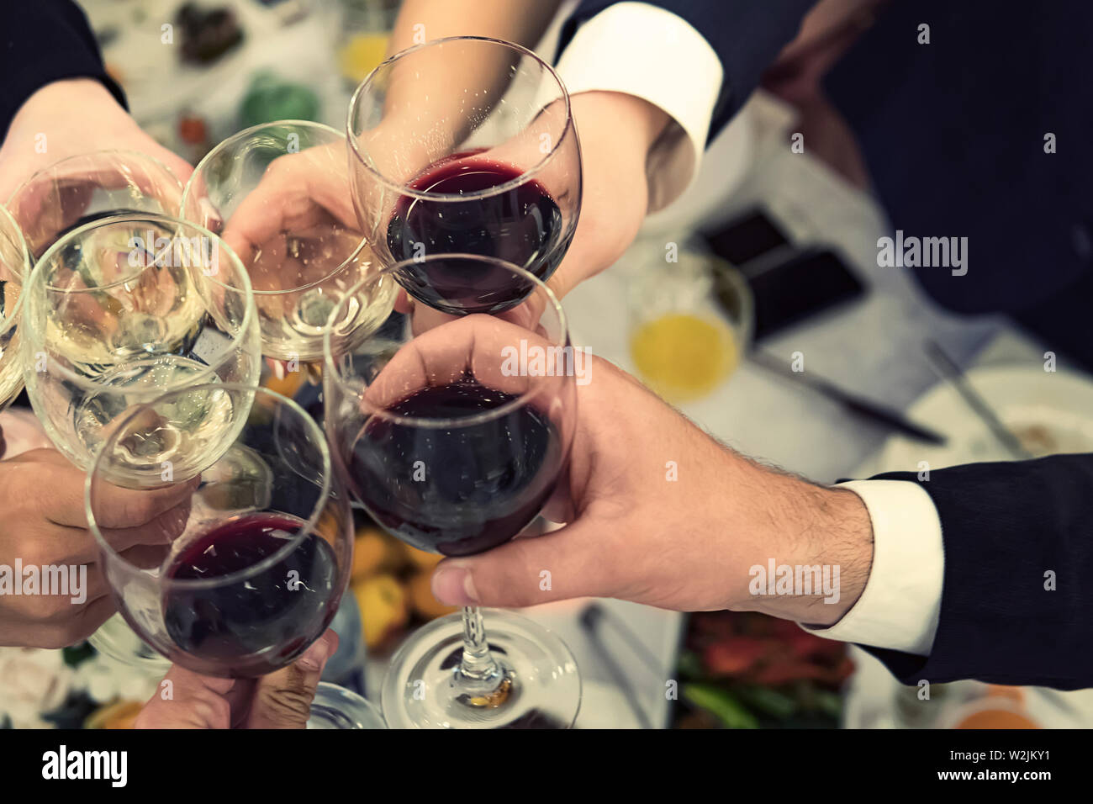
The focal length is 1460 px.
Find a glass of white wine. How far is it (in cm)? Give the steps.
Location: (139, 341)
Edges: (128, 217), (152, 486)
Size in the image = sqrt((152 - 128)**2 + (486 - 217)**2) = 270 px
Real size ~ 9.9 cm
Depth = focal length * real size / size in the image = 1460 * 9.9 / 270 = 53.5 cm
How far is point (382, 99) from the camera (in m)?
0.552
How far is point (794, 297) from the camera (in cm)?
78.2
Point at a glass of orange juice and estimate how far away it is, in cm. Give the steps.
Location: (688, 323)
Edges: (684, 402), (691, 247)
Size in the image = sqrt((691 - 684)**2 + (402 - 247)**2) = 155 px
Real size ~ 8.0 cm
Depth = focal length * real size / size in the image = 1460 * 8.0 / 155 = 75.4 cm
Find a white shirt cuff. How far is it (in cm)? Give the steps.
Location: (896, 570)
Edges: (889, 647), (905, 480)
Size in the image = sqrt((905 - 889)**2 + (647 - 480)**2) = 168 px
Real size ~ 6.7 cm
Depth = focal length * real size / size in the image = 1460 * 6.7 / 168 = 58.2 cm
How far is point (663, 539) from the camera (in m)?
0.525
